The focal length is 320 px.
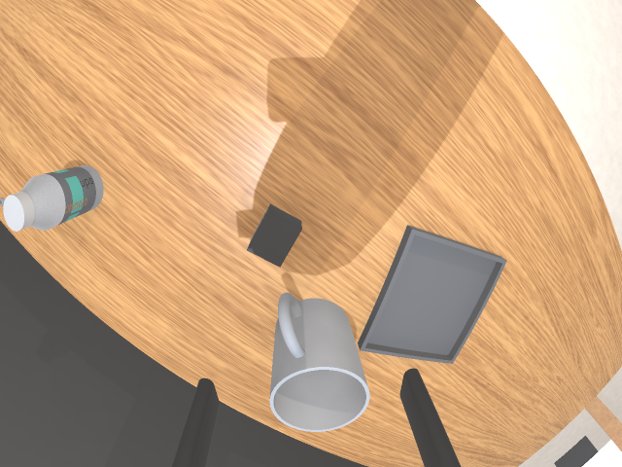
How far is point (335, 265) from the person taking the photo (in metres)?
0.317

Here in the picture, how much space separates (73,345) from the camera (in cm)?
49.6

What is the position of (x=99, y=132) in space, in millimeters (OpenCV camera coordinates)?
(-217, -103, 262)

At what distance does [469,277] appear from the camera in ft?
1.077

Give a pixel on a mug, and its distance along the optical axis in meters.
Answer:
(319, 350), 0.242 meters

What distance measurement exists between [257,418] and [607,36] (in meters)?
1.845

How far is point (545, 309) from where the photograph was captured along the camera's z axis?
0.358 meters

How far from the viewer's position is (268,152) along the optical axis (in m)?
0.281

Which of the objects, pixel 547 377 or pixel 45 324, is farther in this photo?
pixel 45 324

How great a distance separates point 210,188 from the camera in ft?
0.944

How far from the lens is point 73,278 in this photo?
1.009ft

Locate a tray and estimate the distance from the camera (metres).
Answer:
[431, 298], 0.332 metres

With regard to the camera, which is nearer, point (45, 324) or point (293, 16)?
point (293, 16)

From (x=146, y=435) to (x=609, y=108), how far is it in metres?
1.918

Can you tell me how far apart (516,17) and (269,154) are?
1.132 m

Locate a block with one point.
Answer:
(275,235)

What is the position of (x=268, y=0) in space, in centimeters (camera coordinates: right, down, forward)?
(-3.9, -21.7, 23.7)

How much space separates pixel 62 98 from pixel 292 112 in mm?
257

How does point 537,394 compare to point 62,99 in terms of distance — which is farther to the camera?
point 537,394

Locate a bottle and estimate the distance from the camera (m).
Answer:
(53,198), 0.202 m

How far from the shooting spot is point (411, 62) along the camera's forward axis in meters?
0.261
